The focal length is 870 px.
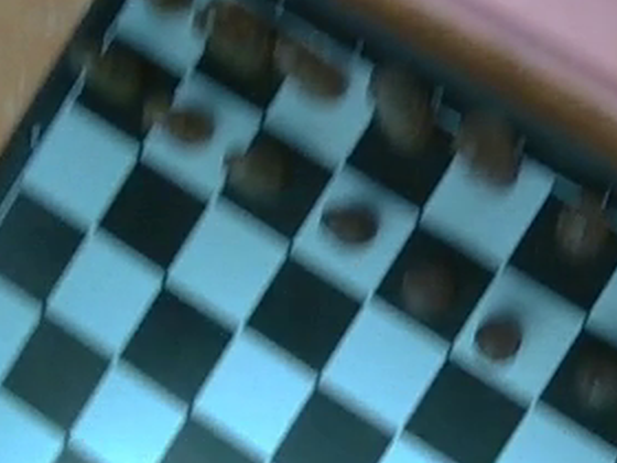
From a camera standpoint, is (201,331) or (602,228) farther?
(201,331)

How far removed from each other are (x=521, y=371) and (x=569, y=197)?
0.191ft

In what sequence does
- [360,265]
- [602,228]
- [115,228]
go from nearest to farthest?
[602,228] → [360,265] → [115,228]

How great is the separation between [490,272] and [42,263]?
0.508 ft

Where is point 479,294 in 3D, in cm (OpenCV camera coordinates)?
(5.5, 2.0, 27.4)

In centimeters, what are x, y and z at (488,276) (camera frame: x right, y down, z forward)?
(5.8, 1.5, 27.4)

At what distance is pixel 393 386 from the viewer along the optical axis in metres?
0.279

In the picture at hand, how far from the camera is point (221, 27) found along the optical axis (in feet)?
0.990

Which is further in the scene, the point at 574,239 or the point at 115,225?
the point at 115,225

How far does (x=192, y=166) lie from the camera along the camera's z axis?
12.00 inches

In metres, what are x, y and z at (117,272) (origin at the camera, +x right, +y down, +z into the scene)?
(-0.063, 0.014, 0.309)

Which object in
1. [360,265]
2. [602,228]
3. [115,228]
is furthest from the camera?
[115,228]

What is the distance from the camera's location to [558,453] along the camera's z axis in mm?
263

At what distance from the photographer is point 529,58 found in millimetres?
284

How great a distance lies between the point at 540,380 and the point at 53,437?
166mm

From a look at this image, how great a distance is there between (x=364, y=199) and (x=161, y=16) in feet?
0.315

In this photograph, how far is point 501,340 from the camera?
0.270 m

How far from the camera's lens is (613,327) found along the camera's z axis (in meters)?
0.262

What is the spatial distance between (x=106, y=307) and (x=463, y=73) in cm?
14.5

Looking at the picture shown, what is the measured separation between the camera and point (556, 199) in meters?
0.270

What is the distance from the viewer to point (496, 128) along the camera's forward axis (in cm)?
27.6

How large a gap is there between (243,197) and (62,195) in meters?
0.065

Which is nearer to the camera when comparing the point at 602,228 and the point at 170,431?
the point at 602,228
